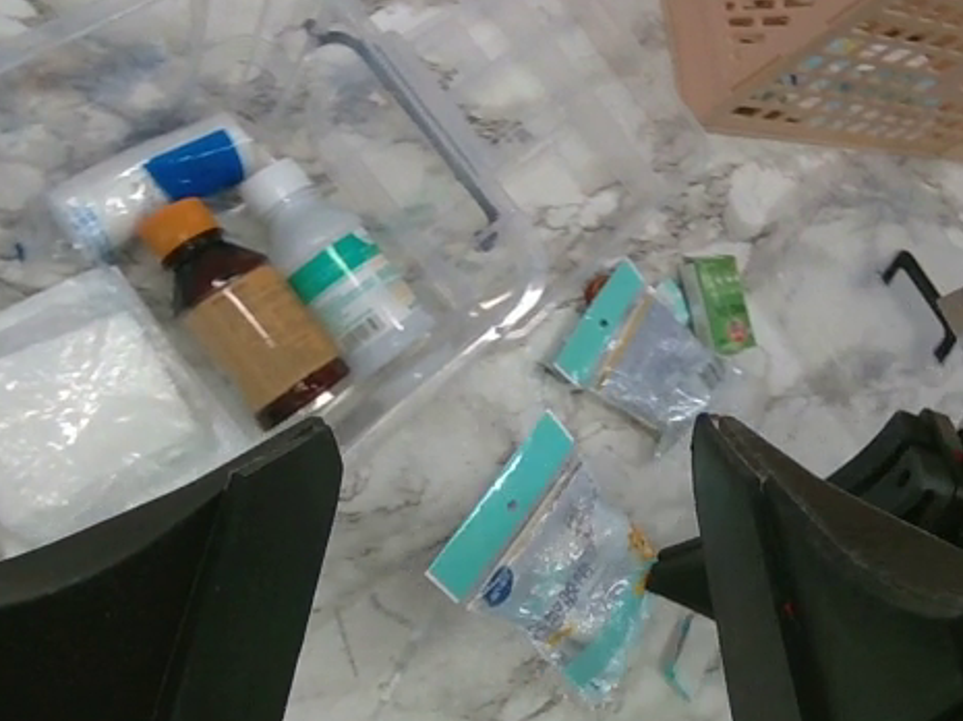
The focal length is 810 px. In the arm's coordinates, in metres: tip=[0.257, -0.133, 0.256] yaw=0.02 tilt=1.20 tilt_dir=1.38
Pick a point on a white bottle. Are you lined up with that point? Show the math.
White bottle: at (326, 253)
Going straight down, the gripper lands at: (275, 507)
Error right in the image ~ 0.004 m
Error up in the image ~ 0.104 m
Image right, in the arm's axes = (cos(yaw), sin(yaw)) = (cos(0.02), sin(0.02)) = (1.000, 0.020)
Image up, in the arm's axes = (-sin(yaw), cos(yaw)) = (-0.020, 1.000)
Move = error right * image right + error up * image up = 0.004 * (1.000, 0.020) + 0.104 * (-0.020, 1.000) = (0.002, 0.104) m
Goal = tip + move = (0.257, -0.133) + (0.002, 0.104) = (0.259, -0.029) m
Length of the move = sqrt(0.002**2 + 0.104**2) = 0.104 m
Lined up (within 0.02 m)? 0.104 >= 0.02, so no
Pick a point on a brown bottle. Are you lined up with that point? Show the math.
Brown bottle: at (239, 305)
Going straight down, the gripper lands at: (275, 507)
Error right in the image ~ -0.028 m
Error up in the image ~ 0.077 m
Image right, in the arm's axes = (cos(yaw), sin(yaw)) = (cos(0.02), sin(0.02)) = (1.000, 0.020)
Image up, in the arm's axes = (-sin(yaw), cos(yaw)) = (-0.020, 1.000)
Move = error right * image right + error up * image up = -0.028 * (1.000, 0.020) + 0.077 * (-0.020, 1.000) = (-0.030, 0.076) m
Goal = tip + move = (0.257, -0.133) + (-0.030, 0.076) = (0.227, -0.057) m
Length of the move = sqrt((-0.030)**2 + 0.076**2) = 0.082 m
Lined up (within 0.02 m)? 0.082 >= 0.02, so no
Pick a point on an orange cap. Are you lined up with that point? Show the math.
Orange cap: at (183, 218)
Going straight down, the gripper lands at: (275, 507)
Error right in the image ~ -0.053 m
Error up in the image ~ 0.112 m
Image right, in the arm's axes = (cos(yaw), sin(yaw)) = (cos(0.02), sin(0.02)) = (1.000, 0.020)
Image up, in the arm's axes = (-sin(yaw), cos(yaw)) = (-0.020, 1.000)
Move = error right * image right + error up * image up = -0.053 * (1.000, 0.020) + 0.112 * (-0.020, 1.000) = (-0.055, 0.111) m
Goal = tip + move = (0.257, -0.133) + (-0.055, 0.111) = (0.202, -0.022) m
Length of the move = sqrt((-0.055)**2 + 0.111**2) = 0.124 m
Lined up (within 0.02 m)? 0.124 >= 0.02, so no
